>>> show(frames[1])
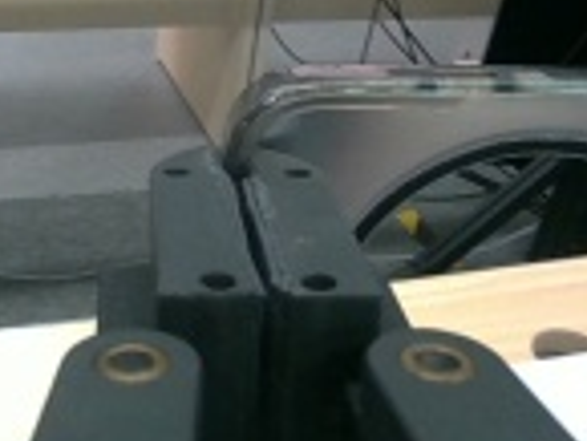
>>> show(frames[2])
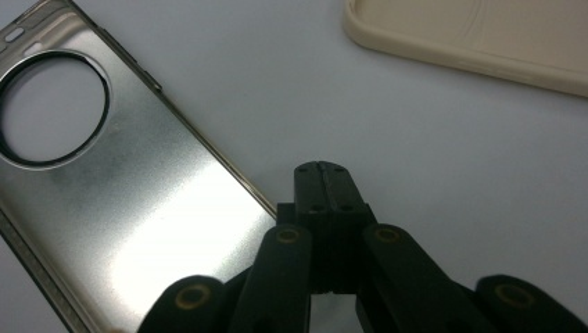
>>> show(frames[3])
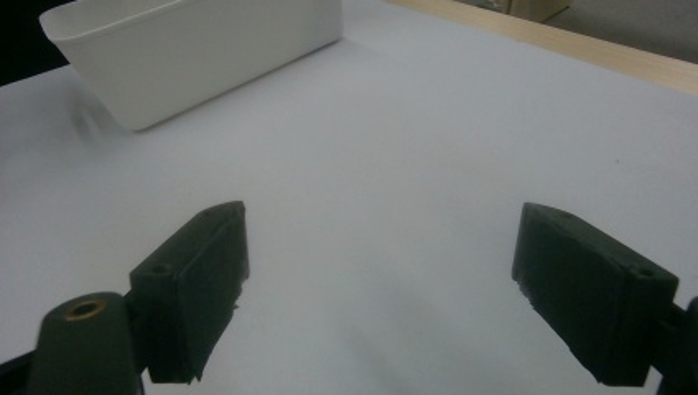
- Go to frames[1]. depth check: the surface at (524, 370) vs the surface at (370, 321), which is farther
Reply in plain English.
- When the surface at (524, 370) and the surface at (370, 321) are compared by camera distance, the farther is the surface at (524, 370).
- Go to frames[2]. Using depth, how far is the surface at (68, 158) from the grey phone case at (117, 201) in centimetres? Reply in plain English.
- The real-world distance between the surface at (68, 158) and the grey phone case at (117, 201) is approximately 3.1 cm.
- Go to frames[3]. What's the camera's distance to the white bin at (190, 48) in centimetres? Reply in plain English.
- Measured from the camera, the white bin at (190, 48) is 31.8 cm away.
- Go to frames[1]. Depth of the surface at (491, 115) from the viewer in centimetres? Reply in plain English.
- The distance between the lens and the surface at (491, 115) is 12.7 cm.
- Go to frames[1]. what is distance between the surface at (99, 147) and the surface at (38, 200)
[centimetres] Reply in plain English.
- The 3D distance between the surface at (99, 147) and the surface at (38, 200) comes to 24.8 cm.
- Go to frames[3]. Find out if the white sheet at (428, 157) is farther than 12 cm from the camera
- yes
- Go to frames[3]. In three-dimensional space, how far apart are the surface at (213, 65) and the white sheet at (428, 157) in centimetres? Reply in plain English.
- The distance of the surface at (213, 65) from the white sheet at (428, 157) is about 22.3 cm.
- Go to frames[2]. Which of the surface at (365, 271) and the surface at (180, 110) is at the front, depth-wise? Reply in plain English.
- In the depth comparison of the surface at (365, 271) and the surface at (180, 110), the closer one is the surface at (365, 271).
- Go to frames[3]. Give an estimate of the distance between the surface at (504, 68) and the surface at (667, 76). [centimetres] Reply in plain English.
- Measured point to point, the surface at (504, 68) and the surface at (667, 76) are 15.6 cm apart.
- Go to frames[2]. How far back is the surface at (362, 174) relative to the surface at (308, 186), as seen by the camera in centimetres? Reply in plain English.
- Seen from the camera, the surface at (362, 174) lies further off than the surface at (308, 186) by about 3.1 cm.
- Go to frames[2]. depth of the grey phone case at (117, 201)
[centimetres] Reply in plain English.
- The distance between the lens and the grey phone case at (117, 201) is 12.1 cm.
